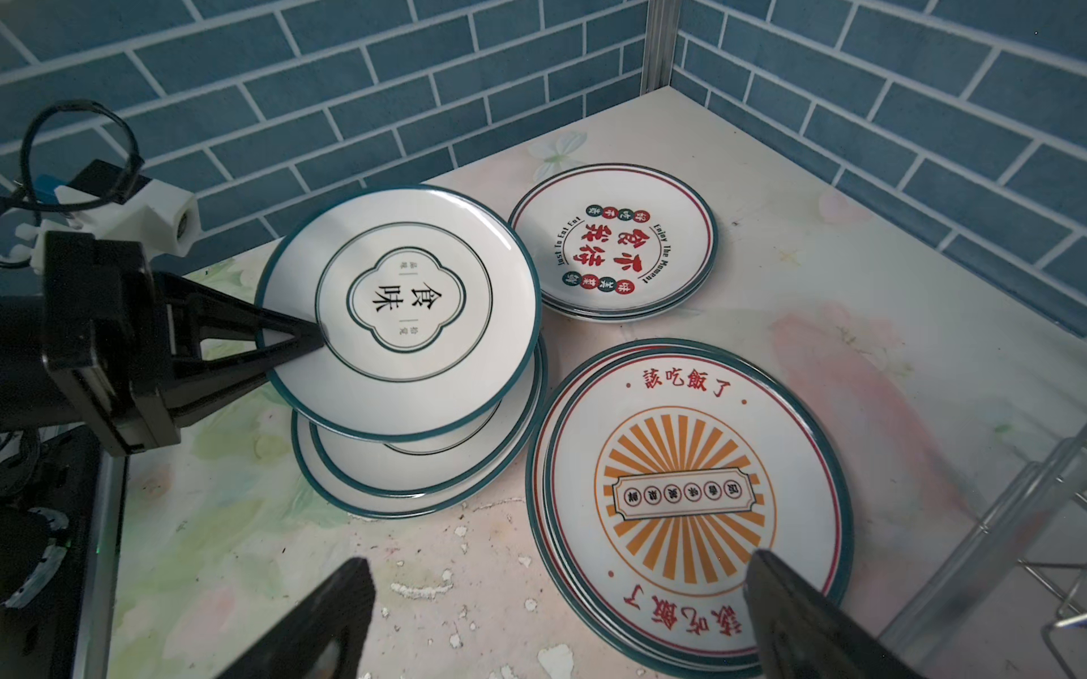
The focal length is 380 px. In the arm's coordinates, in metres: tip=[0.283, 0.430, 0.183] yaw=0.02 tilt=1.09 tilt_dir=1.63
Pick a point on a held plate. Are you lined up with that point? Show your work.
Held plate: at (399, 312)
Going straight down, the gripper lands at: (569, 620)
Error right in the picture: about -0.105 m
Error up in the picture: about 0.157 m
Picture right, in the arm's axes = (cos(yaw), sin(yaw)) = (cos(0.02), sin(0.02)) = (1.000, 0.020)
Picture up, in the arm's axes = (-sin(yaw), cos(yaw)) = (-0.020, 1.000)
Move = error right * picture right + error up * picture up = -0.105 * (1.000, 0.020) + 0.157 * (-0.020, 1.000) = (-0.108, 0.155) m
New position = tip + move = (0.283, 0.430) + (-0.108, 0.155) = (0.175, 0.585) m
Length of the move = sqrt((-0.108)^2 + 0.155^2) = 0.189 m
Lined up (within 0.02 m)? 0.189 >= 0.02, so no
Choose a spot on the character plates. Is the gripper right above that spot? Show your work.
Character plates: at (612, 252)
Going straight down, the gripper lands at: (569, 620)
Error right in the picture: about 0.054 m
Error up in the picture: about 0.285 m
Picture right, in the arm's axes = (cos(yaw), sin(yaw)) = (cos(0.02), sin(0.02)) = (1.000, 0.020)
Picture up, in the arm's axes = (-sin(yaw), cos(yaw)) = (-0.020, 1.000)
Move = error right * picture right + error up * picture up = 0.054 * (1.000, 0.020) + 0.285 * (-0.020, 1.000) = (0.048, 0.286) m
New position = tip + move = (0.283, 0.430) + (0.048, 0.286) = (0.331, 0.716) m
Length of the move = sqrt(0.048^2 + 0.286^2) = 0.290 m
Lined up (within 0.02 m)? 0.290 >= 0.02, so no
